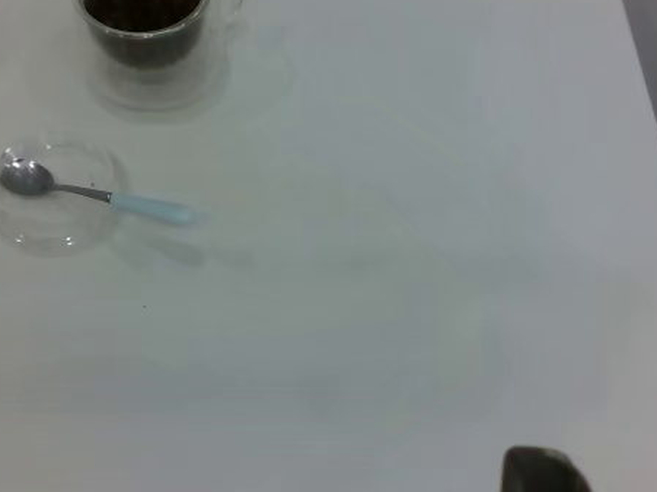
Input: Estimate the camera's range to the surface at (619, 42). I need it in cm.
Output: 66.4 centimeters
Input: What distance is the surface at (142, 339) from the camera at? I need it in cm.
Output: 50.8 centimeters
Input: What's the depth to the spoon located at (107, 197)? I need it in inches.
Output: 22.0 inches
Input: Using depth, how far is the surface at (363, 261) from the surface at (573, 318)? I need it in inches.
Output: 5.0 inches
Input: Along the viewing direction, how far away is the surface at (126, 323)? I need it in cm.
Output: 51.2 centimeters
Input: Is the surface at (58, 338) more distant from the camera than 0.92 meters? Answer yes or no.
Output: no
